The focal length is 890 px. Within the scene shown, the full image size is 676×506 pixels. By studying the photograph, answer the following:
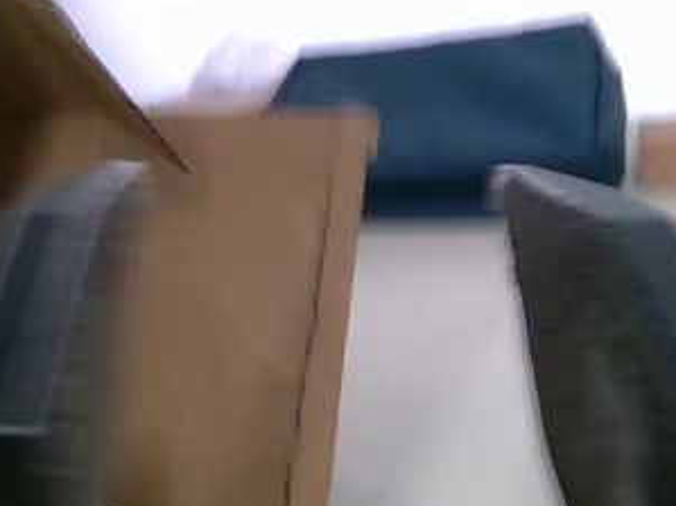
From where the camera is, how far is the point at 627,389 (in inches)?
3.00

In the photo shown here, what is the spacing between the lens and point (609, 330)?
78 mm

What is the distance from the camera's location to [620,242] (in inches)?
3.08

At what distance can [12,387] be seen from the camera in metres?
0.07

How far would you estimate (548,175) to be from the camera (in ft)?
0.34

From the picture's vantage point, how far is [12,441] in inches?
2.58

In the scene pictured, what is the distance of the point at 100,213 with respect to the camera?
8.1 centimetres

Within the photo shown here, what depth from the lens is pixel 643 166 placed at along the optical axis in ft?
1.75
